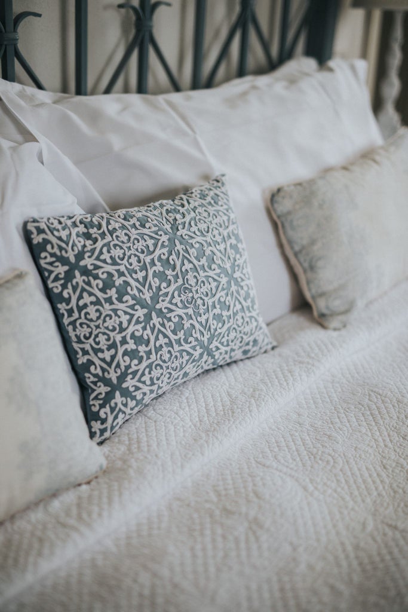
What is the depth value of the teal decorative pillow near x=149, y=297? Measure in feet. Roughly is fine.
5 feet
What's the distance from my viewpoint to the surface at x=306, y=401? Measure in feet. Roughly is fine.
6 feet
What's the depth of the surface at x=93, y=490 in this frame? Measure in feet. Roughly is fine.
5 feet
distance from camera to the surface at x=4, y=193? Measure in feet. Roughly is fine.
5 feet
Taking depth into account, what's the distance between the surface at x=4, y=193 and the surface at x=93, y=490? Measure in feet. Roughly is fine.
2 feet
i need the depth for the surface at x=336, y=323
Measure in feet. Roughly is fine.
7 feet
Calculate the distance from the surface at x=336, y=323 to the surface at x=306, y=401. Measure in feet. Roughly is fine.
1 foot
